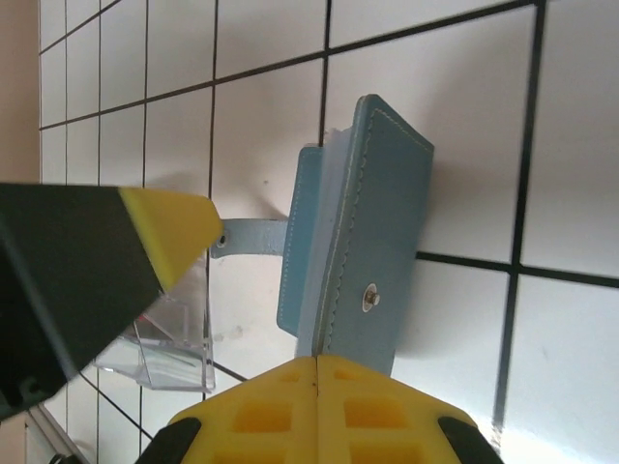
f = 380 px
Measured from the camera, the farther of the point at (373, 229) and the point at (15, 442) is the point at (15, 442).
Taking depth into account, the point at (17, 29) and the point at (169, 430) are seventy-one centimetres apart.
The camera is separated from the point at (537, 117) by fourteen centimetres.
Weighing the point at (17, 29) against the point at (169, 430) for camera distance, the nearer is the point at (169, 430).
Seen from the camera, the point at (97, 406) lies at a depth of forty-two centimetres.
